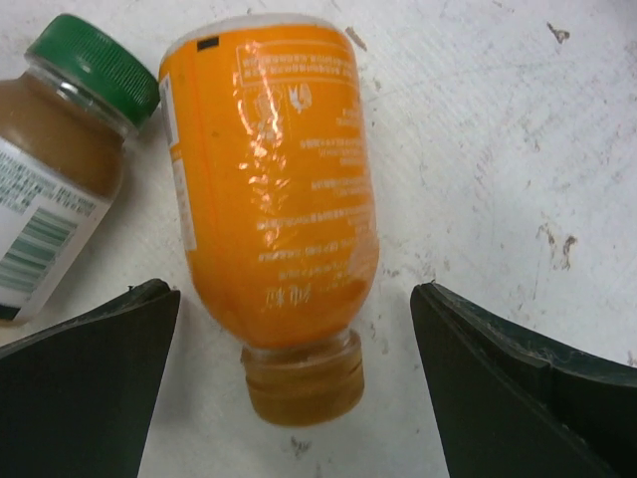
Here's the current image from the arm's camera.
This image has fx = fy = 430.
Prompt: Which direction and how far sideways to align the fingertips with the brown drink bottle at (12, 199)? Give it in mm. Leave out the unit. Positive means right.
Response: -77

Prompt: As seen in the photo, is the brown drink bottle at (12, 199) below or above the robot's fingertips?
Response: above

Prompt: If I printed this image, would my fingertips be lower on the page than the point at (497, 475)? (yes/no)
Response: no

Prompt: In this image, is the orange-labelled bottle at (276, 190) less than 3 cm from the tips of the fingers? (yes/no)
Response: no

